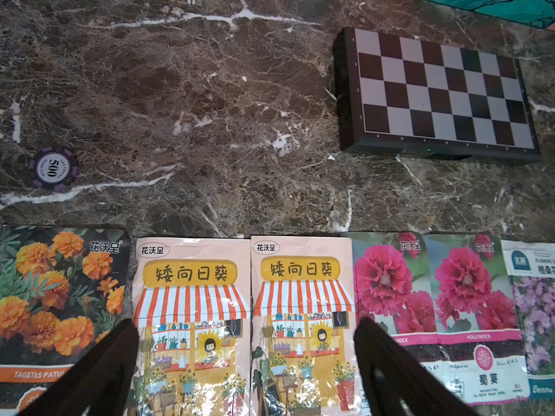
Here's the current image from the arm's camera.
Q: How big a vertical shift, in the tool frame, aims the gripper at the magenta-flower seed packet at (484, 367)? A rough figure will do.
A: Down by 20 cm
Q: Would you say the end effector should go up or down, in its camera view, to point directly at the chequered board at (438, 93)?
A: Up
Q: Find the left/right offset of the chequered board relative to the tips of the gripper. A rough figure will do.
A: Right by 24 cm
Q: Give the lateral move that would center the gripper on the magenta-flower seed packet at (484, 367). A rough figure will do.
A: Right by 27 cm
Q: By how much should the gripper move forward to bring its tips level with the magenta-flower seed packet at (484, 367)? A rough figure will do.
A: 10 cm
